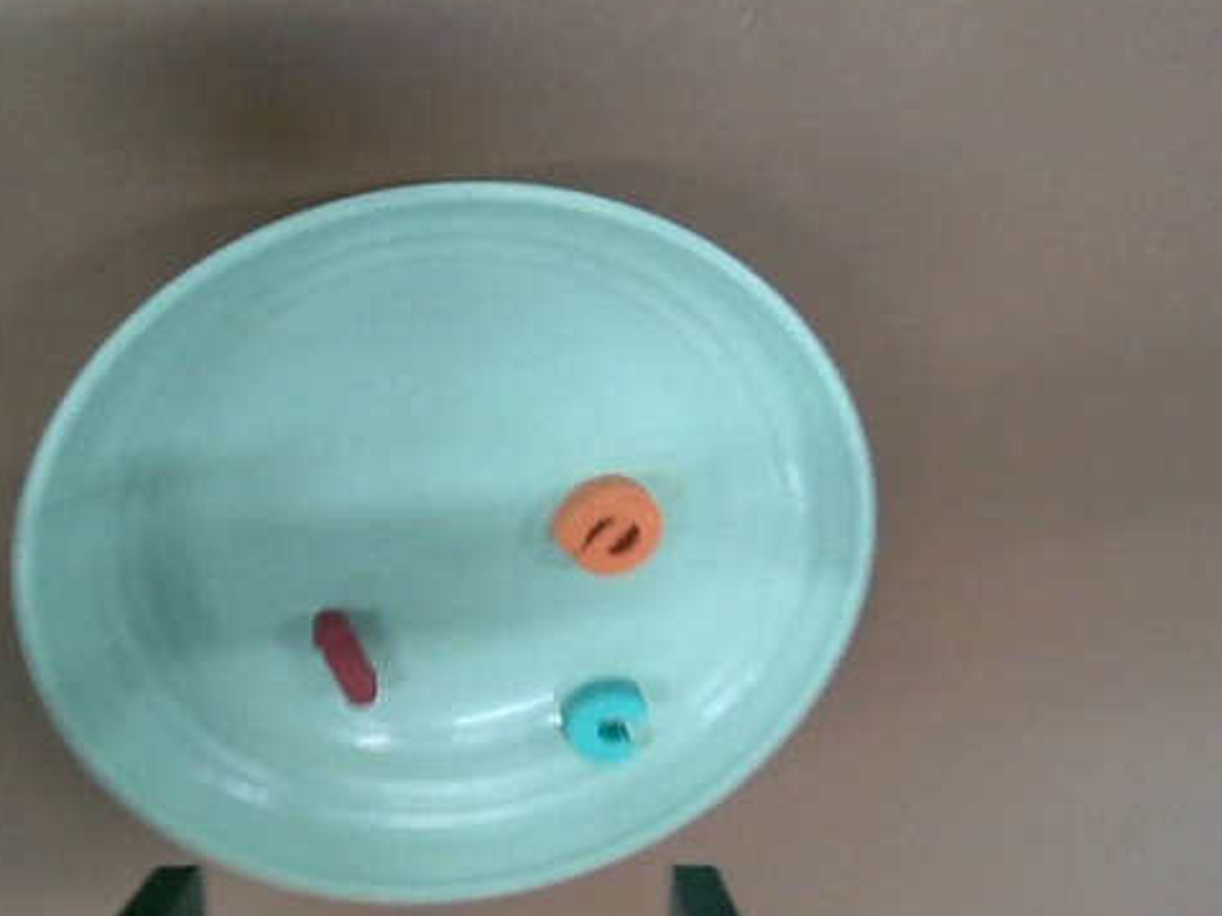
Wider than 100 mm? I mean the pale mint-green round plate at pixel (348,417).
Yep.

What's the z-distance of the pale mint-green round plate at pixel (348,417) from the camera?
Around 223 mm.

